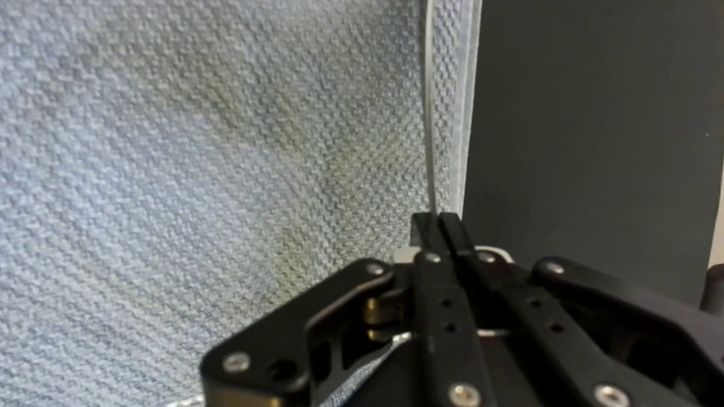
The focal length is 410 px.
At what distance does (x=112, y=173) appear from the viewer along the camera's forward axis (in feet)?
0.458

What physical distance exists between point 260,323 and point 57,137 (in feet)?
0.309

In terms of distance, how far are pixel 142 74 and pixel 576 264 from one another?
0.490ft

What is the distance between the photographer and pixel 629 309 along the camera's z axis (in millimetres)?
103

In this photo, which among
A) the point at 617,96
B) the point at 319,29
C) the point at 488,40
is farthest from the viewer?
the point at 617,96

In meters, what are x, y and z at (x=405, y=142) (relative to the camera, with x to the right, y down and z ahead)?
(0.019, -0.028, 0.187)

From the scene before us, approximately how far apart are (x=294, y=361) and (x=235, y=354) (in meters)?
0.013

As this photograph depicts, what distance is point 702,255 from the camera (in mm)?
349

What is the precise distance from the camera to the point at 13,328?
0.450 ft

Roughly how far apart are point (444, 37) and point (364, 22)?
0.038 m

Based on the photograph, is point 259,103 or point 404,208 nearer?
point 259,103

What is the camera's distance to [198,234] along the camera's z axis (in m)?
0.158

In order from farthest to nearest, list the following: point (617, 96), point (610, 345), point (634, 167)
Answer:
point (634, 167)
point (617, 96)
point (610, 345)

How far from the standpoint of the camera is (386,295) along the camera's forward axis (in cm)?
12.0

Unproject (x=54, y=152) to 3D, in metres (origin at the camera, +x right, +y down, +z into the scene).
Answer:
(-0.099, -0.017, 0.133)

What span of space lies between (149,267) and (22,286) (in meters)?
0.037

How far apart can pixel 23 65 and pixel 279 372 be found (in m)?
0.119

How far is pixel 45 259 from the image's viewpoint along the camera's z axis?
5.40 inches

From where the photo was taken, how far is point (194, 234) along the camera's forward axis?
0.515 ft

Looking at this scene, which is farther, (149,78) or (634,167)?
(634,167)

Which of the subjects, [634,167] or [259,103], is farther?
[634,167]

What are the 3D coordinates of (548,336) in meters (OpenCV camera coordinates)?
(0.038, 0.027, 0.086)

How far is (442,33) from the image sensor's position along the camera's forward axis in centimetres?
18.0
